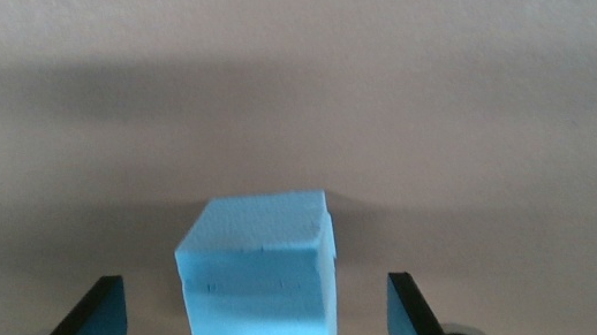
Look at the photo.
Q: what is distance of the blue block at (262, 286) to the camera
Round it.
A: ~16 centimeters
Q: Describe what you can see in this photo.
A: A light blue block sits near the bottom of the view against a plain greyish-beige surface. Dark gripper fingers with blue inner faces show at the bottom edge, one on each side of the block. Soft, blurry shadows stretch across the surface.
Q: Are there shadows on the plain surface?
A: Yes, soft shadows fall across it.
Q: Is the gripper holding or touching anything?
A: No, the gripper's fingers are open, with a gap on each side of the object between them.
